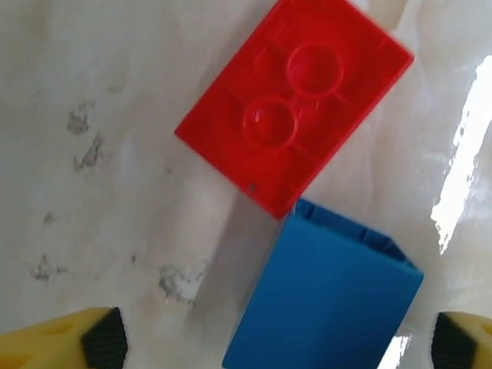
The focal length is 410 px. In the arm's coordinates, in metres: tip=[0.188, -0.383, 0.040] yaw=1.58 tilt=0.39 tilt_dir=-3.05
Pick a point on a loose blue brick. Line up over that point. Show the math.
Loose blue brick: at (325, 323)
Going straight down, the gripper lands at: (279, 325)
Offset right in the image ~ 0.010 m
Offset up in the image ~ 0.004 m
Image right, in the arm's axes = (cos(yaw), sin(yaw)) = (cos(1.58), sin(1.58)) = (-0.009, 1.000)
Image up, in the arm's axes = (-sin(yaw), cos(yaw)) = (-1.000, -0.009)
Move = offset right * image right + offset up * image up = 0.010 * (-0.009, 1.000) + 0.004 * (-1.000, -0.009) = (-0.004, 0.010) m
New position = tip + move = (0.188, -0.383) + (-0.004, 0.010) = (0.184, -0.373) m
Distance to move = sqrt((-0.004)**2 + 0.010**2) = 0.011 m
Already lined up (within 0.02 m)? 0.011 < 0.02, so yes
